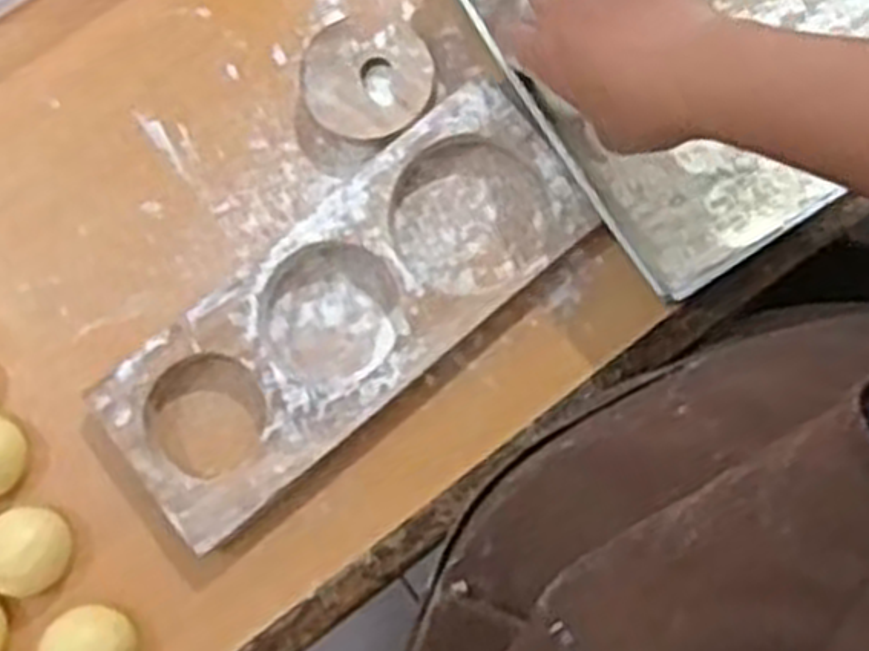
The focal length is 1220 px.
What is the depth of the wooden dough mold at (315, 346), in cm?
59.5
